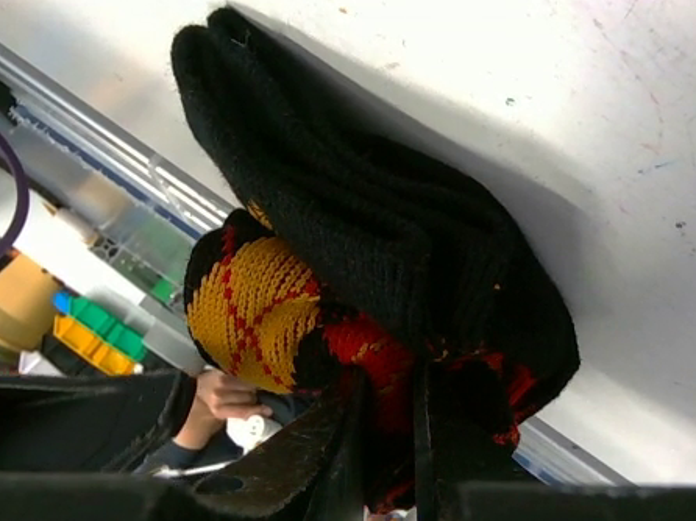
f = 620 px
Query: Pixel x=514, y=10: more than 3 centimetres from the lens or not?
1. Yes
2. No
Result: 1
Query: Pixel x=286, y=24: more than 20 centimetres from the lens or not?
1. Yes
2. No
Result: 2
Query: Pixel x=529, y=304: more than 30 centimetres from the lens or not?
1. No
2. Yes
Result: 1
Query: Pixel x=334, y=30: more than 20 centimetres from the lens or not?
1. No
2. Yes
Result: 1
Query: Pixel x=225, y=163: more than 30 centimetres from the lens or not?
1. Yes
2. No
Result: 2
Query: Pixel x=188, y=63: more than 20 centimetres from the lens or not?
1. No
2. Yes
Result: 1
